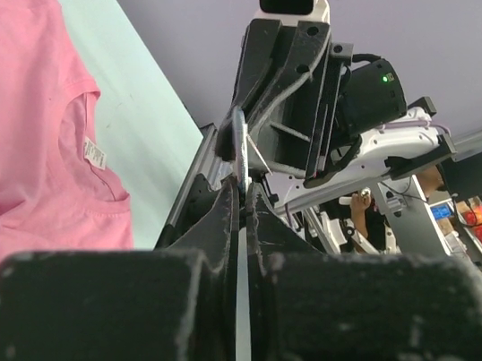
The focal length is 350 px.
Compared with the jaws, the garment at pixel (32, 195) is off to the left.
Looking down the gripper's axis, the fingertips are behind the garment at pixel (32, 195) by 89 millimeters.
